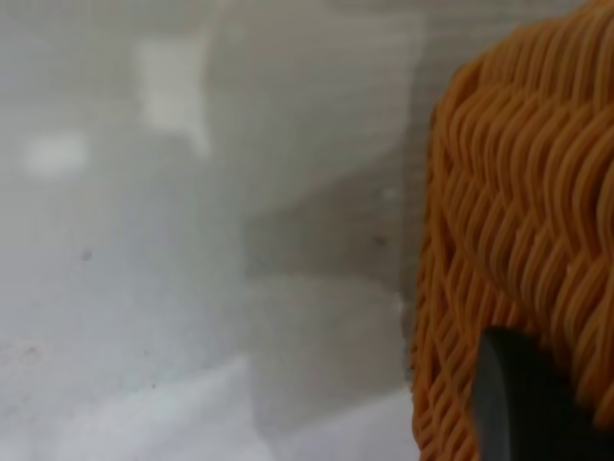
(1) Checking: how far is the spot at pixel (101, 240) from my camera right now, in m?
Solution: I'd estimate 0.167 meters.
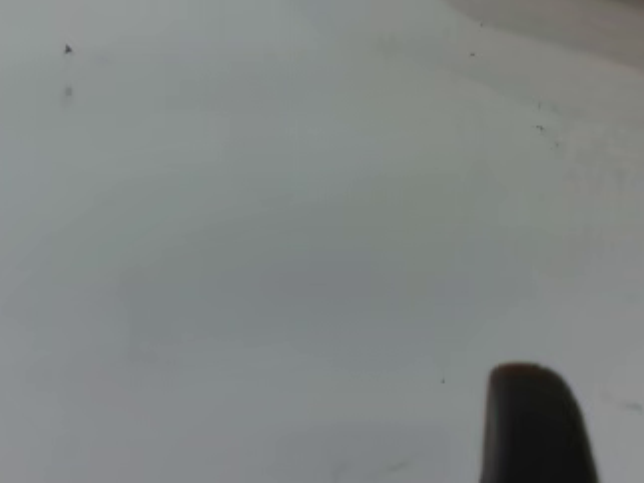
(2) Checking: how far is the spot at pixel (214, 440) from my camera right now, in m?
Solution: I'd estimate 0.428 meters.
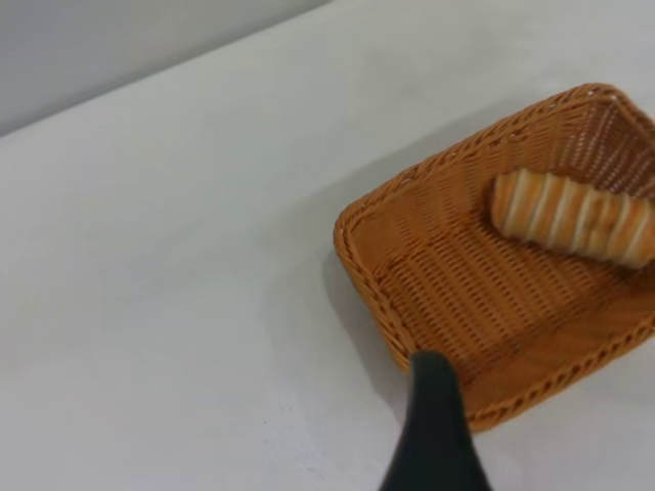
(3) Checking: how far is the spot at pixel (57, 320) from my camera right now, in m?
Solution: I'd estimate 0.552 meters.
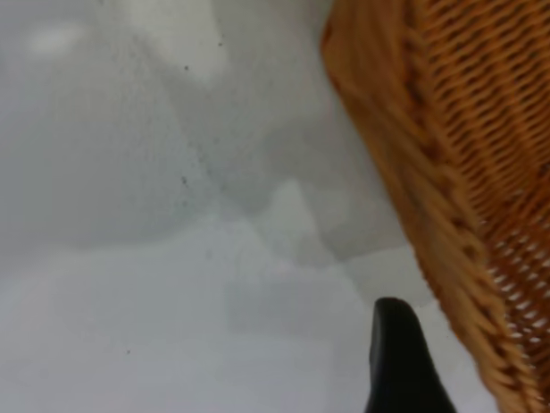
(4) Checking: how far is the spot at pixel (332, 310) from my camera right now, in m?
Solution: I'd estimate 0.269 meters.
